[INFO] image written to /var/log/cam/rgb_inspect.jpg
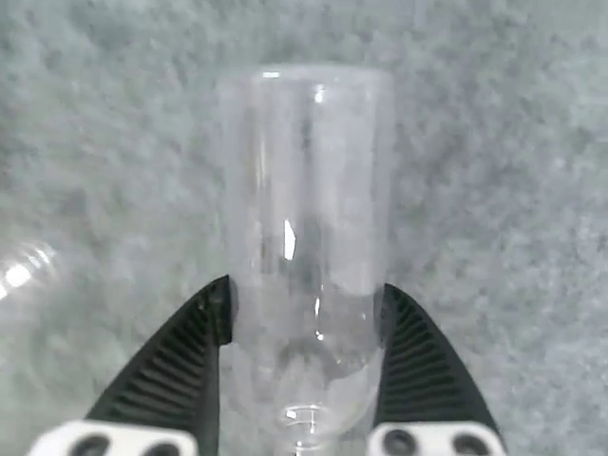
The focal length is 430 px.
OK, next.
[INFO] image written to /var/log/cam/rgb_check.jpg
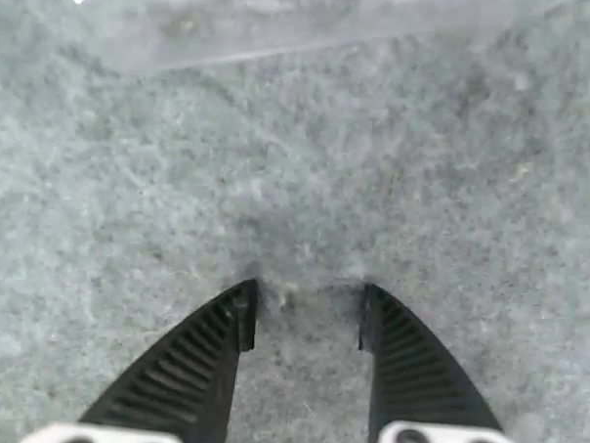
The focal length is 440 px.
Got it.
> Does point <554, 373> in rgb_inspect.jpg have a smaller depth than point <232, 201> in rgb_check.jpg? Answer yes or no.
no
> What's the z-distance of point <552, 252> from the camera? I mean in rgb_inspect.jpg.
14.1 cm
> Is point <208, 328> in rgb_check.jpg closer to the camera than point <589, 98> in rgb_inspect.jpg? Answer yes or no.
yes
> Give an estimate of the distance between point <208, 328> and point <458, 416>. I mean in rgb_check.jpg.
5.9 cm
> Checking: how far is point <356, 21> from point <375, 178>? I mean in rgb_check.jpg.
4.1 cm
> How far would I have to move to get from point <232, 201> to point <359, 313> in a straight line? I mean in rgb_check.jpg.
5.1 cm
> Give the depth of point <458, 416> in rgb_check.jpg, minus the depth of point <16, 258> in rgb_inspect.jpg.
-4.0 cm
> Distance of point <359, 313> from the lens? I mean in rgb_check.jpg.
13.4 cm
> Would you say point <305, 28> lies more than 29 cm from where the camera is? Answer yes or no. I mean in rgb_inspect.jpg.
no
